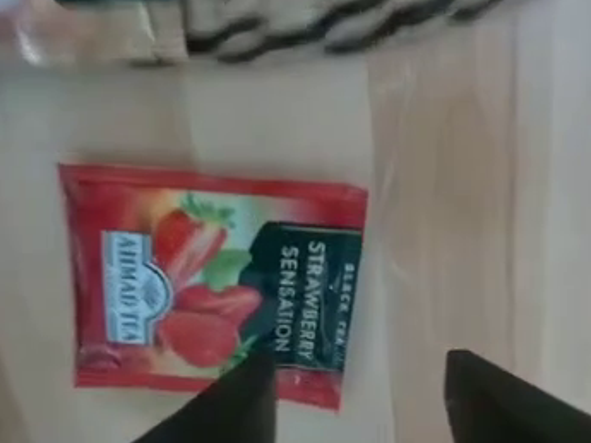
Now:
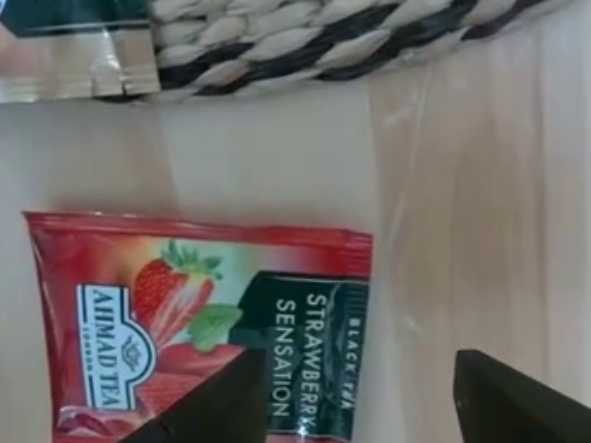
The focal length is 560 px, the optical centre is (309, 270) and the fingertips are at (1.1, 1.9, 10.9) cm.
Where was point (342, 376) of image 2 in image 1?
[337, 315]
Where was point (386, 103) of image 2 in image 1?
[382, 75]
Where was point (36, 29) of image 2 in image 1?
[79, 0]
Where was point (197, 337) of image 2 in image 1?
[211, 279]
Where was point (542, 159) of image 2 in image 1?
[514, 129]
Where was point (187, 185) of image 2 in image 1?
[205, 142]
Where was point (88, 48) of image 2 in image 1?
[125, 19]
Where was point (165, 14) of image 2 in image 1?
out of view
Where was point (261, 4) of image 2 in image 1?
out of view
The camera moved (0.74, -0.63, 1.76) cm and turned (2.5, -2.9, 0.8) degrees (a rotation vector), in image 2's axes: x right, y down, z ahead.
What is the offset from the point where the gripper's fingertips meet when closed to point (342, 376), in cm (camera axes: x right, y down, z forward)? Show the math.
Same point in image 1: (337, 315)
Lens distortion: small
Corrected for the turn = (337, 315) rotated by (-2.5, 2.9, -0.8) degrees = (367, 339)
Parallax in y = 339 - 376 = -37 px
Pixels from centre = 339 - 270 = 69 px
Depth = (focal length × move down - pixels from centre × move ahead) / parallax = (560 × (-0.63) - 69 × 1.76) / (-37) = (-352.8 - 121.44) / (-37) = -474.24 / (-37) = 12.8 cm
Right of the camera = (x - centre x) × depth / focal length = (342 - 309) × 12.8 / 560 = 0.8 cm
Down from the camera = (y - centre y) × depth / focal length = (376 - 270) × 12.8 / 560 = 2.4 cm
From the fingertips = (right, down, depth) - fingertips = (0.8, 2.4, 12.8) - (1.1, 1.9, 10.9) = (-0.3, 0.5, 1.9) cm
Would the fingertips close on that exact spot? no
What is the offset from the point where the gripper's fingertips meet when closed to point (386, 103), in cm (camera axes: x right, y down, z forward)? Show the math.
Same point in image 1: (382, 75)
Lens distortion: small
Corrected for the turn = (382, 75) rotated by (-2.5, 2.9, -0.8) degrees = (407, 99)
Parallax in x = 407 - 386 = 21 px
Pixels from centre = 407 - 309 = 98 px
Depth = (focal length × move right - pixels from centre × move ahead) / parallax = (560 × 0.74 - 98 × 1.76) / 21 = (414.4 - 172.48) / 21 = 241.92 / 21 = 11.5 cm
Right of the camera = (x - centre x) × depth / focal length = (386 - 309) × 11.5 / 560 = 1.6 cm
Down from the camera = (y - centre y) × depth / focal length = (103 - 270) × 11.5 / 560 = -3.4 cm
From the fingertips = (right, down, depth) - fingertips = (1.6, -3.4, 11.5) - (1.1, 1.9, 10.9) = (0.5, -5.3, 0.6) cm
Would the fingertips close on that exact spot? no
